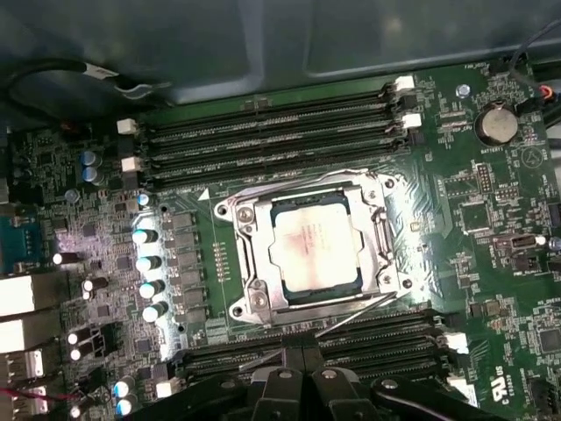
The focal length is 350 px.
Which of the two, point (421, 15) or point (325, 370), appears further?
point (421, 15)

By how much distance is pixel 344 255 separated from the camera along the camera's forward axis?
0.184m

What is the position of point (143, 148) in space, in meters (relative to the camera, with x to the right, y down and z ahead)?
(-0.071, -0.034, 0.182)

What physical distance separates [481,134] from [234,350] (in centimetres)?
18.2

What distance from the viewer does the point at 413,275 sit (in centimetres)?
19.1

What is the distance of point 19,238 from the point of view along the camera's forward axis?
0.601ft

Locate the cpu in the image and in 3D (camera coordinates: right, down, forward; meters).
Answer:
[315,241], at (0.019, 0.015, 0.184)

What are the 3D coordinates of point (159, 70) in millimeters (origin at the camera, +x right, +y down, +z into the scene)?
(-57, -69, 165)

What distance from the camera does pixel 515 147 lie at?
19.7cm

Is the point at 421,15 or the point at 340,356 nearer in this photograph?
the point at 421,15

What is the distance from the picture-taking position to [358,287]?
7.34 inches

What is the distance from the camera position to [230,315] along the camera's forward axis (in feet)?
0.621

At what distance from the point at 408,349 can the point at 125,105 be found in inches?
7.92

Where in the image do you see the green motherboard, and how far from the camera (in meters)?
(491, 228), 0.194 meters

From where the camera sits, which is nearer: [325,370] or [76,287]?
[325,370]

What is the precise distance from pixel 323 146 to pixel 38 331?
175 mm

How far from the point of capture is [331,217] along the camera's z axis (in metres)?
0.185

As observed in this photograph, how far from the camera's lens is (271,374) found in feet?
0.357

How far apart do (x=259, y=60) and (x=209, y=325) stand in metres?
0.140
